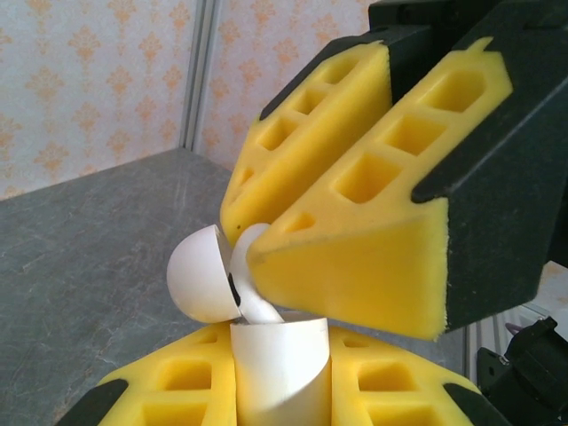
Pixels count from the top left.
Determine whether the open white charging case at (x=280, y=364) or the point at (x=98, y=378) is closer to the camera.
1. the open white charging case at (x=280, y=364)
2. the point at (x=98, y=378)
1
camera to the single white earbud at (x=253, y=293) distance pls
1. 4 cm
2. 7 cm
2
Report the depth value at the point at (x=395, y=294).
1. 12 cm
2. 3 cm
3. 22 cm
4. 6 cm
4
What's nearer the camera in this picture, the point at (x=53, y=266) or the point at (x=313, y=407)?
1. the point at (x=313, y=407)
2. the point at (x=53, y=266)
1
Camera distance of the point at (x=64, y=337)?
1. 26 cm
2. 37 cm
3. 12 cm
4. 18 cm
2
